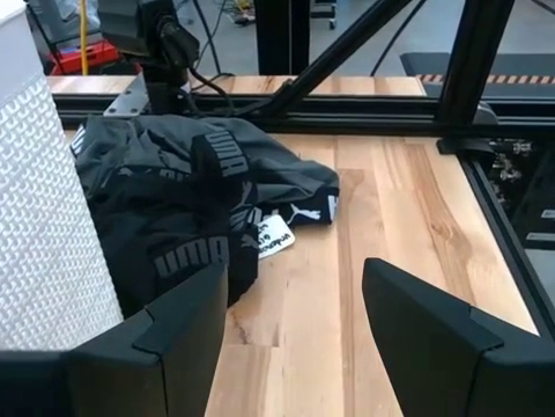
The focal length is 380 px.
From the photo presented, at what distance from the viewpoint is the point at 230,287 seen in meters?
0.284

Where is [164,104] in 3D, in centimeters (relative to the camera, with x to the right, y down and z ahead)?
(-14.3, -13.1, 47.2)

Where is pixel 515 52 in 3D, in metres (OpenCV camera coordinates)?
(1.568, -1.027, 2.507)

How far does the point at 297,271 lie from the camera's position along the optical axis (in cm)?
31.9

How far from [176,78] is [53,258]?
0.341 meters

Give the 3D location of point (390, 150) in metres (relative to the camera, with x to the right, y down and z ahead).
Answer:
(0.133, -0.069, 0.449)

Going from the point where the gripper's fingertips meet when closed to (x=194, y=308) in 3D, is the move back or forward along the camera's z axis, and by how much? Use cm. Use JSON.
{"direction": "back", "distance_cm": 3.8}

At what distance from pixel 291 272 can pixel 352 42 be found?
25.4 cm

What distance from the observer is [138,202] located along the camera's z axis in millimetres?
323

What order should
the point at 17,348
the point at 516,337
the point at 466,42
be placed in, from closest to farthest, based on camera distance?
the point at 516,337 → the point at 17,348 → the point at 466,42

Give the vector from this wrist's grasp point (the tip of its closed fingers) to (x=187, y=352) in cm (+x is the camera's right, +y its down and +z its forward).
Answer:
(-2.3, 0.6, -4.3)

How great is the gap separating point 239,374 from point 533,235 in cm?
48.3

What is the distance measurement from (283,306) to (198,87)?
1.282 feet

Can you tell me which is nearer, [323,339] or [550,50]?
[323,339]

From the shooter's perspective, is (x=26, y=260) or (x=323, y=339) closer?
(x=26, y=260)

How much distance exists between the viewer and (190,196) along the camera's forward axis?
13.25 inches

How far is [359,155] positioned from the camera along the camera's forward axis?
1.447 feet

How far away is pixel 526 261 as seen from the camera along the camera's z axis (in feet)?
1.049

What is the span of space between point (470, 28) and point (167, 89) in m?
0.344

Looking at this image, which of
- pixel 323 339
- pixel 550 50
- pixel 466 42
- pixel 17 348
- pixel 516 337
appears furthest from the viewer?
pixel 550 50

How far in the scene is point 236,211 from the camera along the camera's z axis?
32.8cm

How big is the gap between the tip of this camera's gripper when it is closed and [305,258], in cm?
22.1

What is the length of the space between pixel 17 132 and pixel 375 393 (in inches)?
9.57

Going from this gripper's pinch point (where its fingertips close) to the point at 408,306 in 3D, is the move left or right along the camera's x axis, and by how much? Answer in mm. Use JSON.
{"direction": "right", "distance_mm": 21}

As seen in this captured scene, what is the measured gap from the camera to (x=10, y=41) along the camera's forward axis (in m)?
0.135

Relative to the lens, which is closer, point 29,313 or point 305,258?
point 29,313

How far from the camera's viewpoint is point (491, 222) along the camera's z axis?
356mm
